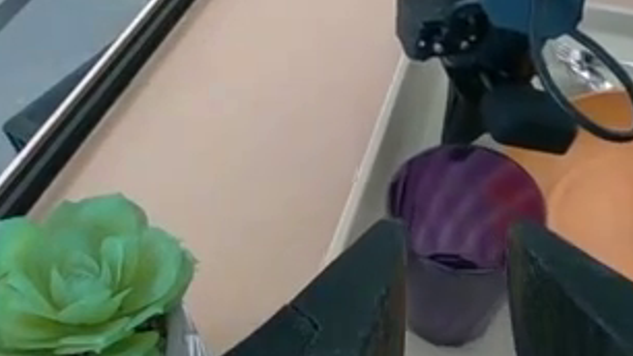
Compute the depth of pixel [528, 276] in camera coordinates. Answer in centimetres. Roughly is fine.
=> 9 centimetres
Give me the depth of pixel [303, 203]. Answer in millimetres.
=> 521 millimetres
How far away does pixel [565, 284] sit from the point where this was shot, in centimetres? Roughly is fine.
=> 8 centimetres
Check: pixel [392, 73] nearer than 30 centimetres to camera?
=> No
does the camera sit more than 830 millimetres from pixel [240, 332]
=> No
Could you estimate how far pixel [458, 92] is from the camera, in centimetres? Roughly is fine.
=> 50 centimetres
